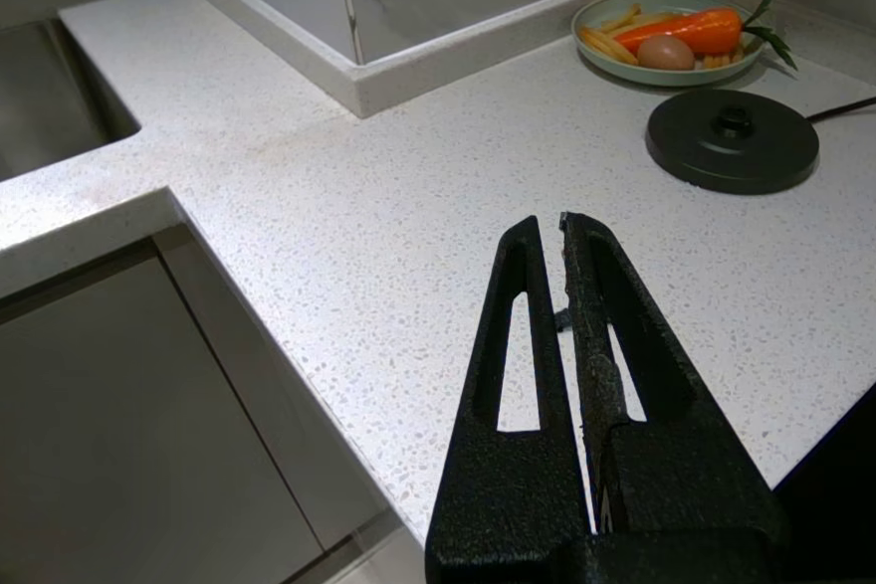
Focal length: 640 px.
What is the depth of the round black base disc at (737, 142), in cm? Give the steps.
Real size ≈ 14.0 cm
Edges: (645, 132), (818, 152)
Size in pixels = √((818 − 645)² + (152 − 132)²) = 174 px
Depth = focal length × real size ÷ size in pixels = 640 × 14.0 ÷ 174 = 51.5 cm
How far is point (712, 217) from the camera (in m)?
0.49
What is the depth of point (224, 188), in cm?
53.2
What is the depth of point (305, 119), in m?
0.61
